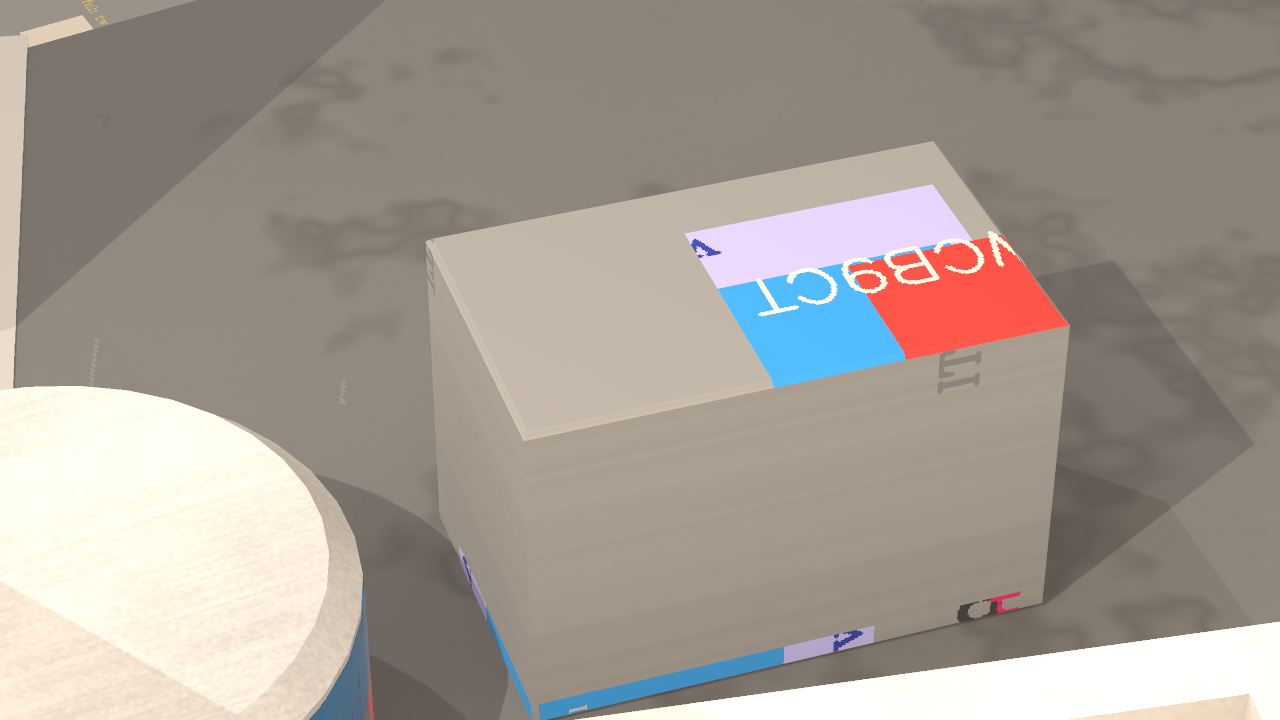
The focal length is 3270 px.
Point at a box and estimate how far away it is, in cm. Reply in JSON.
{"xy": [742, 424], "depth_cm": 41.7}
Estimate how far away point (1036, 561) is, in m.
0.450
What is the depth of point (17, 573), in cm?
40.8
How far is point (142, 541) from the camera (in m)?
0.413
